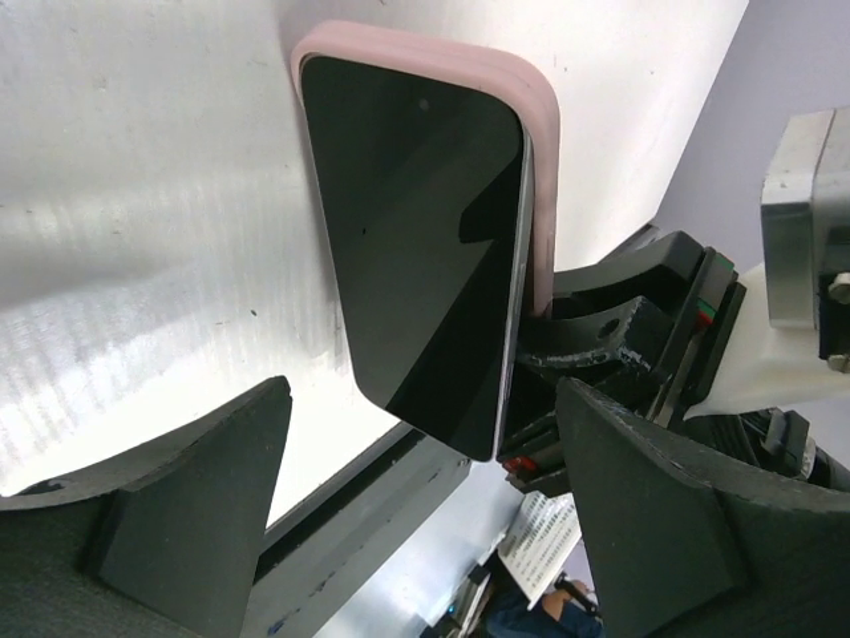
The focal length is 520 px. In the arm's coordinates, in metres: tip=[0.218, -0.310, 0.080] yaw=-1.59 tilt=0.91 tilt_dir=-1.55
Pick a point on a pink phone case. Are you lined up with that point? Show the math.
Pink phone case: at (492, 72)
Going straight down, the gripper lands at: (271, 289)
Gap right in the picture ≈ 0.031 m
Gap up in the picture ≈ 0.077 m
Picture right, in the arm's axes = (cos(yaw), sin(yaw)) = (cos(-1.59), sin(-1.59)) = (-0.019, -1.000)
Picture up, in the arm's axes = (-sin(yaw), cos(yaw)) = (1.000, -0.019)
Move = gap right × picture right + gap up × picture up = 0.031 × (-0.019, -1.000) + 0.077 × (1.000, -0.019) = (0.076, -0.032) m
New position = tip + move = (0.218, -0.310) + (0.076, -0.032) = (0.294, -0.342) m
Distance to move = √(0.076² + (-0.032)²) = 0.082 m
Lined up (within 0.02 m)? 0.082 ≥ 0.02, so no
